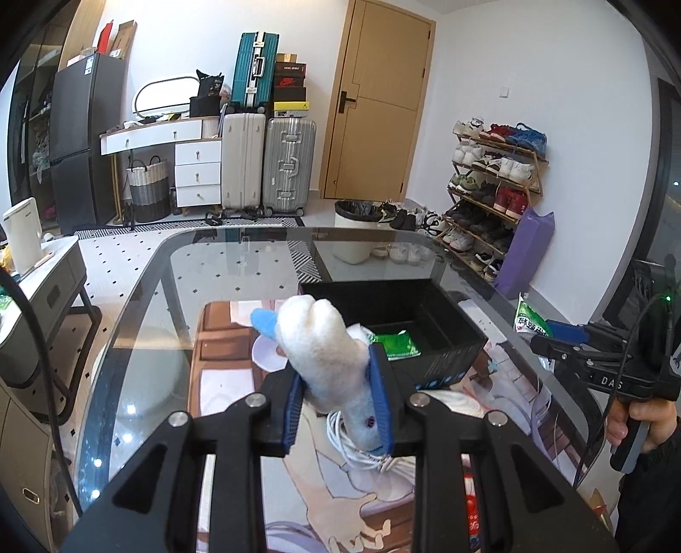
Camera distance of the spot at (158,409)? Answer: Looks like 18.6 cm.
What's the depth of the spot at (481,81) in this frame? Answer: Roughly 138.1 cm.
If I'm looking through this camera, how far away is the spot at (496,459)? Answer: 4.9 cm.
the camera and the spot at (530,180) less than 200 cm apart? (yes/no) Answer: Yes
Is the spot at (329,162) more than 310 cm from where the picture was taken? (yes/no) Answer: No
